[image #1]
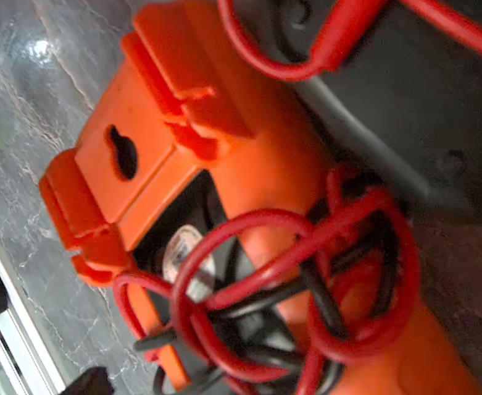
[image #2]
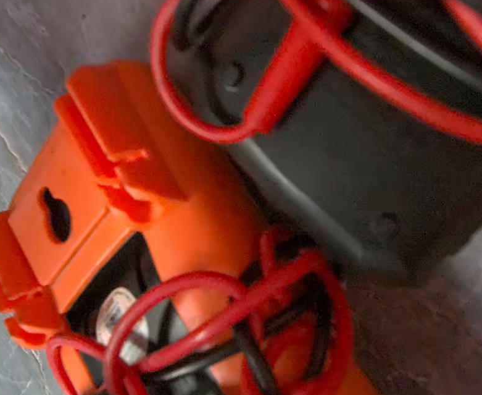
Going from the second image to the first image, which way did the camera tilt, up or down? Down
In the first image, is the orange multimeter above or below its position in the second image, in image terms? Above
